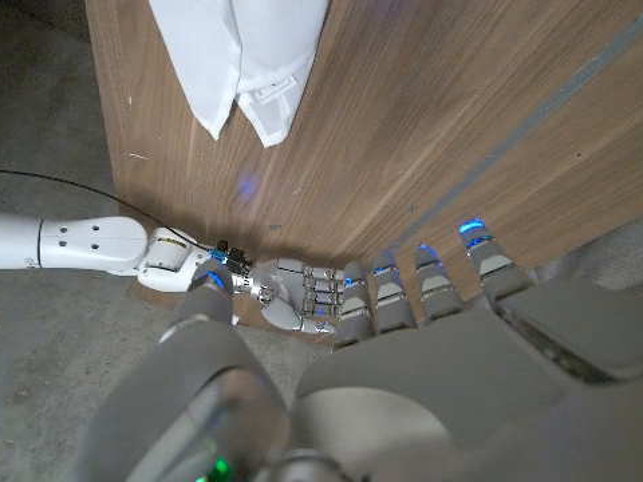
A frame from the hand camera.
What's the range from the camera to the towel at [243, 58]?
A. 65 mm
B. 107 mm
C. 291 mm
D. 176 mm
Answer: C.
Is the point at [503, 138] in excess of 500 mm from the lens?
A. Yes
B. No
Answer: B.
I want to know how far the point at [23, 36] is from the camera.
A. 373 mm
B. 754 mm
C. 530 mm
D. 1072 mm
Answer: D.
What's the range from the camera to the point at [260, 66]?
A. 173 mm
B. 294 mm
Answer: B.
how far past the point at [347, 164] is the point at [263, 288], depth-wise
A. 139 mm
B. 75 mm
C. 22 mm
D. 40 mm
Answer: B.
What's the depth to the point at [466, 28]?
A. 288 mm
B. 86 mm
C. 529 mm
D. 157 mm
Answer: A.
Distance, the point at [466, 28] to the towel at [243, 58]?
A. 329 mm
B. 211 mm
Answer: B.
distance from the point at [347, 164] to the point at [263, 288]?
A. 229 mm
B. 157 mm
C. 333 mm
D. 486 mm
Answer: A.
